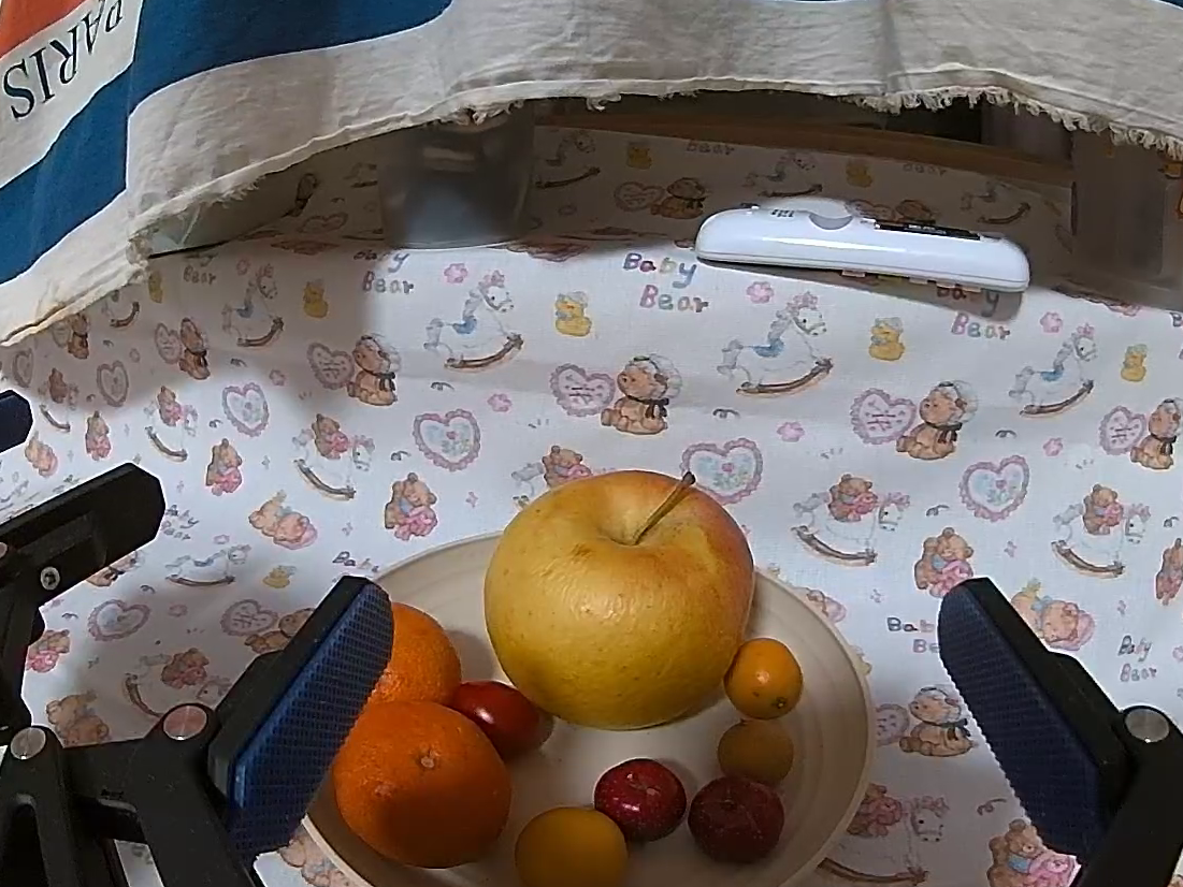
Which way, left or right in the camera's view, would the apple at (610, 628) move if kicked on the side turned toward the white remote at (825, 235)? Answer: left
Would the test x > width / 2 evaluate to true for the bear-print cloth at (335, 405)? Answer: no
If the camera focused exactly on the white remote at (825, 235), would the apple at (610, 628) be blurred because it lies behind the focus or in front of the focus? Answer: in front of the focus
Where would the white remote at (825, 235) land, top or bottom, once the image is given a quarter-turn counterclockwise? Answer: top
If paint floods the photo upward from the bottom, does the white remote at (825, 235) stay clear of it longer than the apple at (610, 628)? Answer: yes
